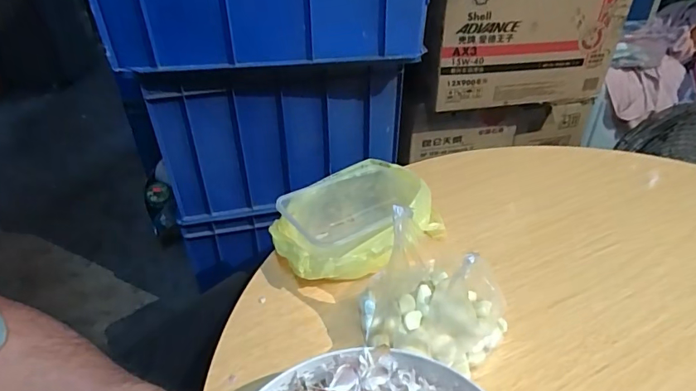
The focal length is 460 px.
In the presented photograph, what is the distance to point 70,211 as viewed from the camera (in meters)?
1.57

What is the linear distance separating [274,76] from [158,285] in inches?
30.10

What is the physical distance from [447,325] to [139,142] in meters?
1.48

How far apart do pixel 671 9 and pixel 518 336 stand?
156.6 centimetres

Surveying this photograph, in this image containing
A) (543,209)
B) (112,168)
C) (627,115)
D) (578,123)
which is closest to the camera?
(543,209)

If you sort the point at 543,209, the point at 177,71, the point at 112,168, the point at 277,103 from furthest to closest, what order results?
the point at 112,168
the point at 277,103
the point at 177,71
the point at 543,209

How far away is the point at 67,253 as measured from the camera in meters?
1.39

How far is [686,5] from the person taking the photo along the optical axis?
1506 mm

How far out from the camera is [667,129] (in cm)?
112.0

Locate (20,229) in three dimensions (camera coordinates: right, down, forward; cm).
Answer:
(-106.1, 11.1, 149.7)

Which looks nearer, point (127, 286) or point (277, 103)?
point (277, 103)

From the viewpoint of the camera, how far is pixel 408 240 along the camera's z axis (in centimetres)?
44.3

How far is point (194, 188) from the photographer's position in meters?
0.94

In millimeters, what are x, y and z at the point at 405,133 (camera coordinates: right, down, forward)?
(129, -139, 1039)

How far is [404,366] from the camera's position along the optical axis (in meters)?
0.41

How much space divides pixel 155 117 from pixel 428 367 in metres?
0.67

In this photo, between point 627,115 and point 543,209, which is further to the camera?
point 627,115

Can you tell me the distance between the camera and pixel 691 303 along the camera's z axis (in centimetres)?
52.2

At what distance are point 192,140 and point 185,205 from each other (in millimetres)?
154

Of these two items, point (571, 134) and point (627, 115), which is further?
point (627, 115)

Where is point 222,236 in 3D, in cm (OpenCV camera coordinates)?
(-27.4, 9.0, 101.0)

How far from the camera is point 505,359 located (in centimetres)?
47.0

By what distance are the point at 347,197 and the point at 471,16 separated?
18.16 inches
